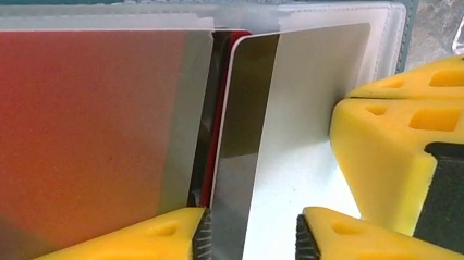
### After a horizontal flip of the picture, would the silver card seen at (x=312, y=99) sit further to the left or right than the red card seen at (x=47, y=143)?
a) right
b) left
b)

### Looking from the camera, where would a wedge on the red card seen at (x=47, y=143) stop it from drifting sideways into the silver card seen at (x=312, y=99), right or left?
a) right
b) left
a)

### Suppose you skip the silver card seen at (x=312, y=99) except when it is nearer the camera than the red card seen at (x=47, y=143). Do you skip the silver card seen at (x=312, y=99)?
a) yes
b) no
a)

